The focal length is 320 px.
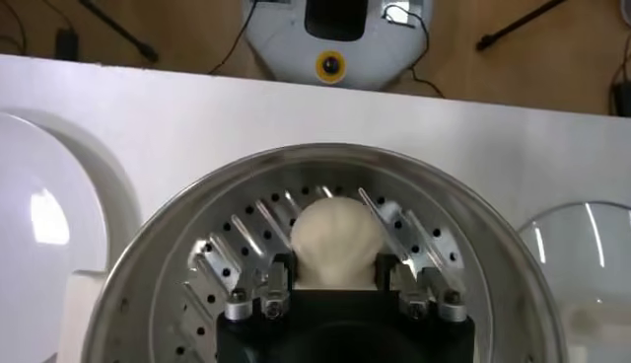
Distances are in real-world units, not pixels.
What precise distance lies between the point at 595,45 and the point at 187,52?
147.3cm

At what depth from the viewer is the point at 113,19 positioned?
3.691 ft

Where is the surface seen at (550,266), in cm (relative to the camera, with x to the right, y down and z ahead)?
(30.3, 11.0, 41.9)

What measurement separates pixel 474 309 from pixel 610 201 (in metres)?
0.309

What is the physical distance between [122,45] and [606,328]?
57.77 inches

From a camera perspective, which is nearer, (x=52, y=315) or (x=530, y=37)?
(x=52, y=315)

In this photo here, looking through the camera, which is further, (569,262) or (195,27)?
(195,27)

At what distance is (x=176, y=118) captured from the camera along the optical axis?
1.315ft

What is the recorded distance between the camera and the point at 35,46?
1.156 meters

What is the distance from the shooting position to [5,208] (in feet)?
1.283

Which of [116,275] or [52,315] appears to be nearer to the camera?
[116,275]

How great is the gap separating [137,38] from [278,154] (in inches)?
47.77

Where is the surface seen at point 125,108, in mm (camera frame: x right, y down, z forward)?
(-241, -93, 398)

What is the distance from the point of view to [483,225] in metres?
0.218

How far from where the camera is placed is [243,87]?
404mm

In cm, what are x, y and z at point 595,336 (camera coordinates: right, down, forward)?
(31.9, 17.8, 37.1)

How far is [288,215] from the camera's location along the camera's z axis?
262mm

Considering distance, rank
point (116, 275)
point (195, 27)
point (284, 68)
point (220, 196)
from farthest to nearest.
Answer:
point (195, 27)
point (284, 68)
point (220, 196)
point (116, 275)

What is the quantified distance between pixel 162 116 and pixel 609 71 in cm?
151.1

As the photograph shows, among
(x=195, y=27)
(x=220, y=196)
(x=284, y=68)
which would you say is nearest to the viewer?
(x=220, y=196)

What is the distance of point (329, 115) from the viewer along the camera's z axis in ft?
1.342

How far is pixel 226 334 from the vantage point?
133 millimetres

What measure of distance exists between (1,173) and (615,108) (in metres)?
1.678
